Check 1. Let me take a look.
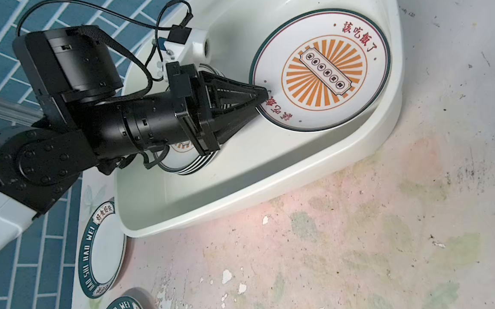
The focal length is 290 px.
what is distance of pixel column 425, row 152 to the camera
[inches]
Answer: ~11.0 inches
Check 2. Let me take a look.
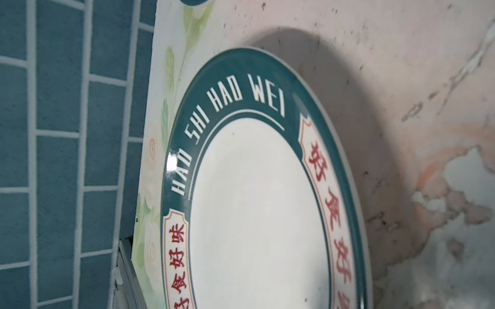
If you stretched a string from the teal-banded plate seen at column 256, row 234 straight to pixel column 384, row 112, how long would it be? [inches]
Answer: ~3.3 inches
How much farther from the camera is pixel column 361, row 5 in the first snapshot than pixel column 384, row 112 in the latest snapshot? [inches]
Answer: 11.4 inches
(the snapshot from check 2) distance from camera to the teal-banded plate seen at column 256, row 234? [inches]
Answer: ~5.6 inches
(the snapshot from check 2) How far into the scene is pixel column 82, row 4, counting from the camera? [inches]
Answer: ~13.7 inches
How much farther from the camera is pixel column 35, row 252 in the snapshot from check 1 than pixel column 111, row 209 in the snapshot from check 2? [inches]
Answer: 13.8 inches
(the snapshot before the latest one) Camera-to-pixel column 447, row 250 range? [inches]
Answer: ~9.4 inches
